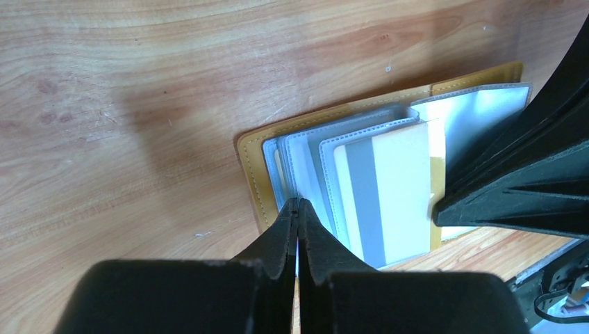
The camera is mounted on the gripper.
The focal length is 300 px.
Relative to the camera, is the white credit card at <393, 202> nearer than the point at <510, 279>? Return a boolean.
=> True
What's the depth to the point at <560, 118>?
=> Roughly 131 mm.
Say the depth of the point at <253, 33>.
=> Roughly 123 mm.
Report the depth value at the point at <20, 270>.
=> Roughly 121 mm.
